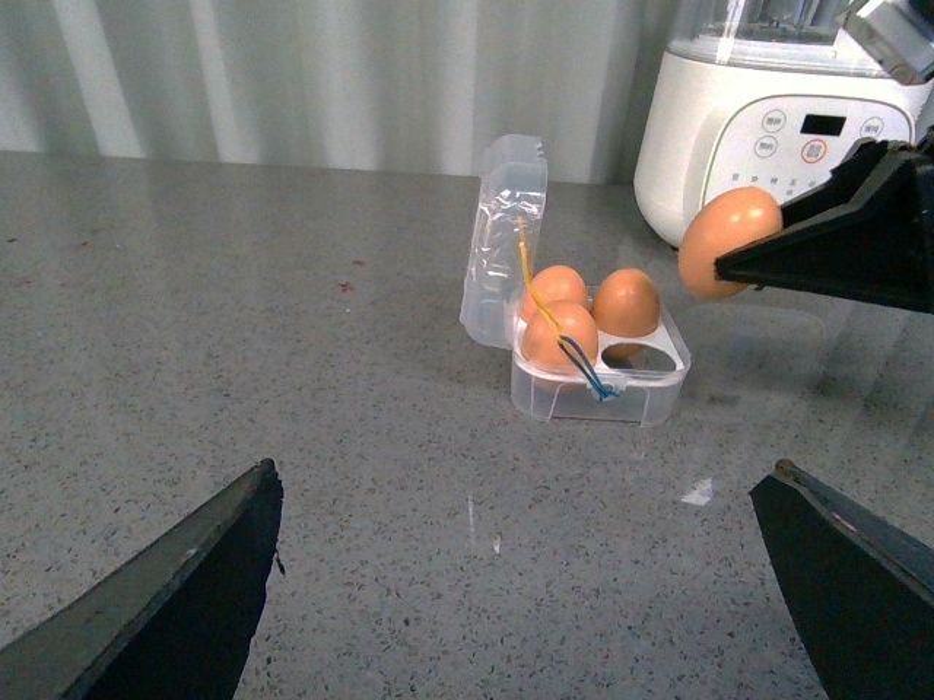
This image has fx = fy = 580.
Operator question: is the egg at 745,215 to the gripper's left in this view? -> No.
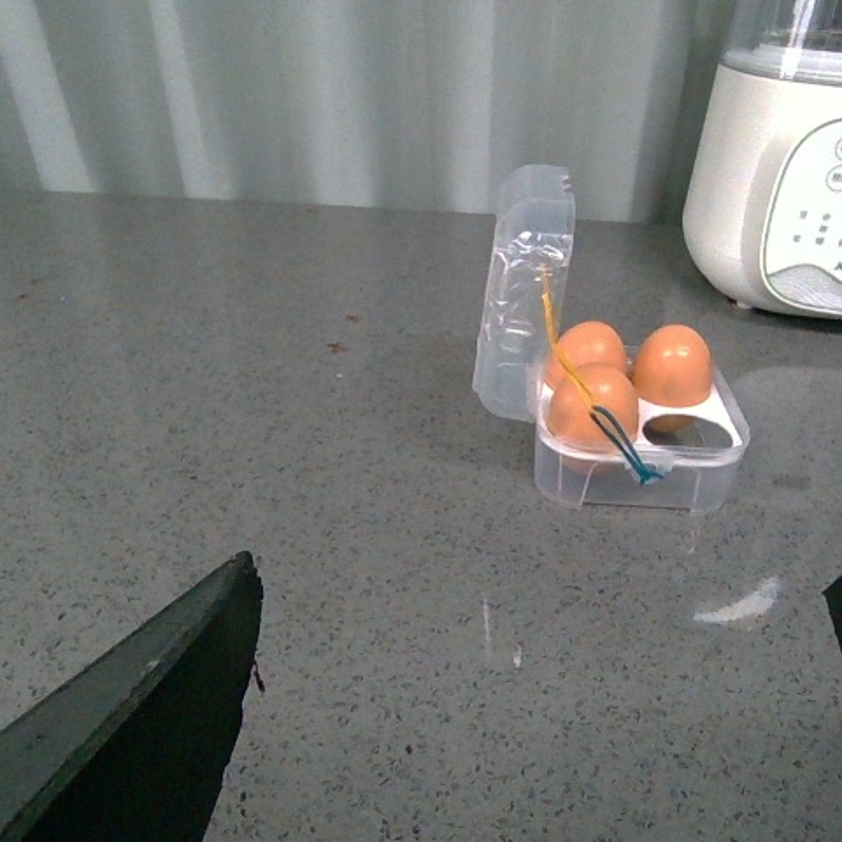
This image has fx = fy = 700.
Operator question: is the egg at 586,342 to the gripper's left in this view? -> No.
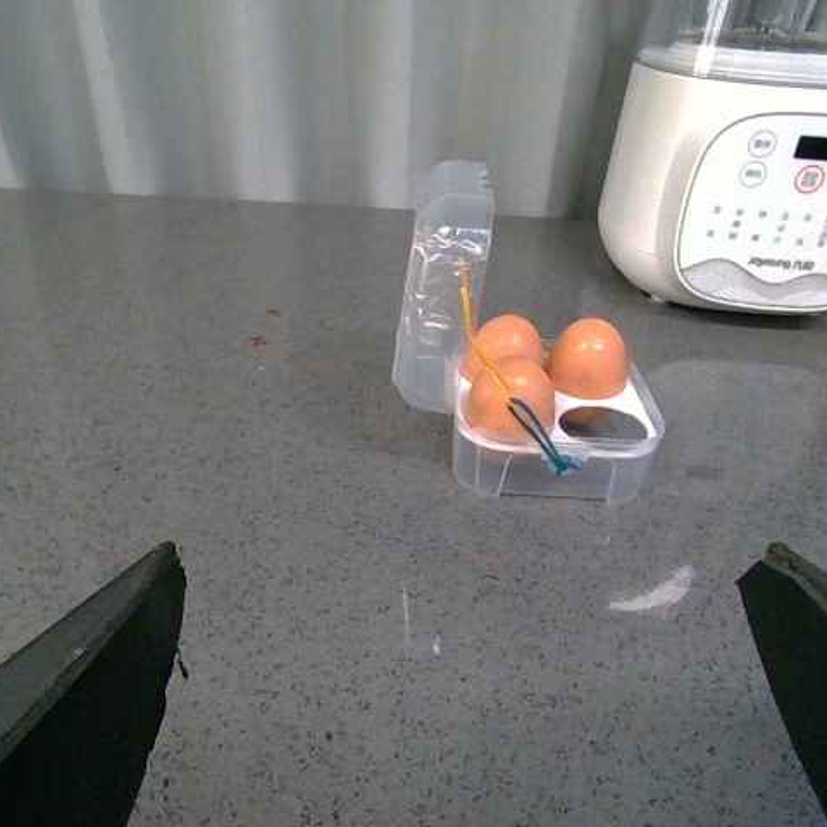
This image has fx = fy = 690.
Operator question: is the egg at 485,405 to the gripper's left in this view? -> No.
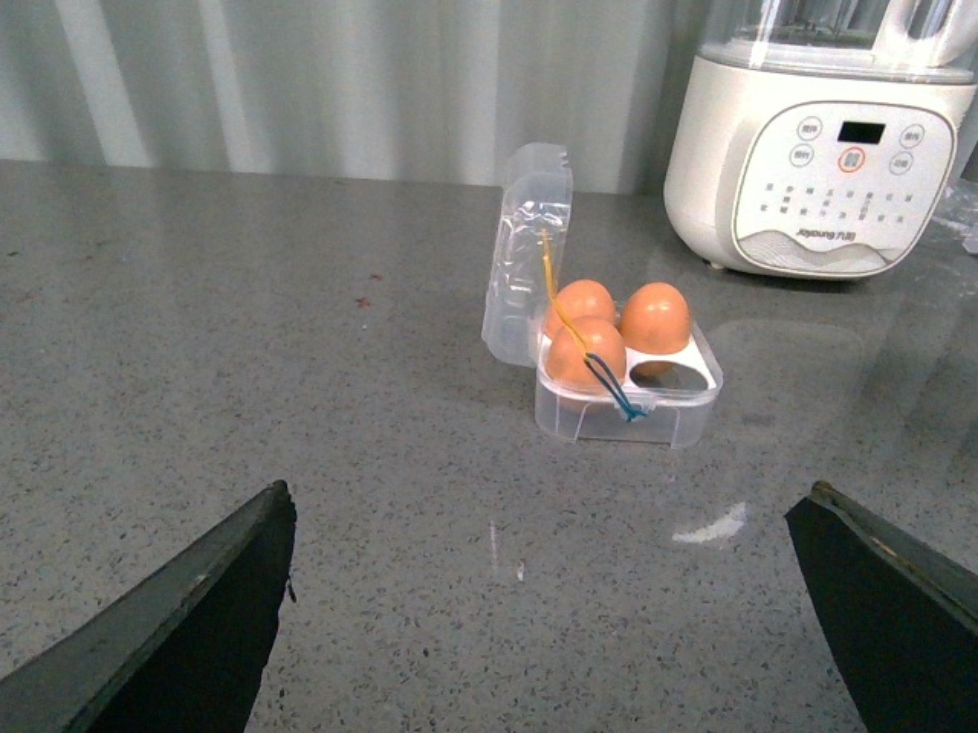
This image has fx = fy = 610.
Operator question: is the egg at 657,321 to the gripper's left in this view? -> No.
